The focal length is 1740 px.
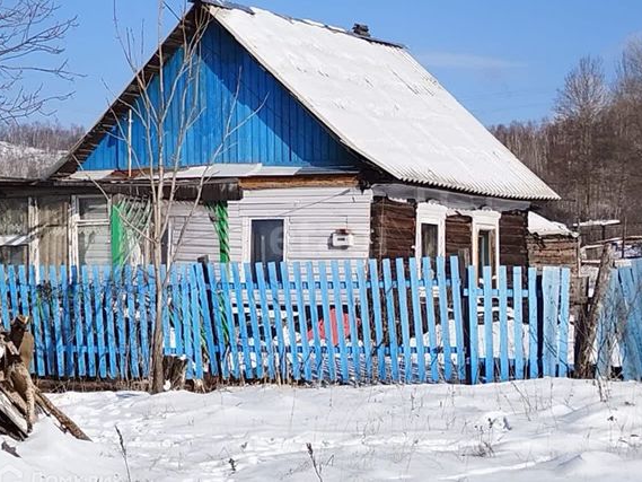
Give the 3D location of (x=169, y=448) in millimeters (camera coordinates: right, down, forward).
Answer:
(-1082, 1485, 12454)

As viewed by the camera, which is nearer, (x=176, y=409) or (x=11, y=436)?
(x=11, y=436)

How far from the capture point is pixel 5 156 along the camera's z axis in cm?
7943

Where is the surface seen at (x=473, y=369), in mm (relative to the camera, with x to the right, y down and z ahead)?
(1461, 1234, 16680)

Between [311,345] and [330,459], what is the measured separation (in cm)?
690

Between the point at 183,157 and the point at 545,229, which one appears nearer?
the point at 183,157

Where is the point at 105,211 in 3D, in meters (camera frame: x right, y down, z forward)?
(-3.61, -0.49, 29.19)

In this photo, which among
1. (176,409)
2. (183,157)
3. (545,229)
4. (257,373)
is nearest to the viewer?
(176,409)

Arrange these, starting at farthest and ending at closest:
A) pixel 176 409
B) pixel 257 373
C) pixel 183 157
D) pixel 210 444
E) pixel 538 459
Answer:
1. pixel 183 157
2. pixel 257 373
3. pixel 176 409
4. pixel 210 444
5. pixel 538 459

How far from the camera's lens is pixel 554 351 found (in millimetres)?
16186

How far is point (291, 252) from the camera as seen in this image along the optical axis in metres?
28.3

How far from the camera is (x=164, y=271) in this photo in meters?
18.9

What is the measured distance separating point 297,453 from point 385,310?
236 inches

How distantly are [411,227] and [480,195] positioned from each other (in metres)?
3.61

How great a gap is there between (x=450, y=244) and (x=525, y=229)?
6678 millimetres

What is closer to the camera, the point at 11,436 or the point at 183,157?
the point at 11,436

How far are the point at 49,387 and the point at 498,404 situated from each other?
24.5 ft

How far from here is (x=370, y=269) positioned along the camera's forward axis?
17.3 metres

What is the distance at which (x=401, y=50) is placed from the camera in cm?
4345

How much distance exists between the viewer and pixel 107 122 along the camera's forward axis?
3140 cm

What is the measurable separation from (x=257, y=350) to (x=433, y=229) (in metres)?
13.4

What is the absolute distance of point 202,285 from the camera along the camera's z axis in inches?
736

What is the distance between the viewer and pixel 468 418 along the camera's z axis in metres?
13.1
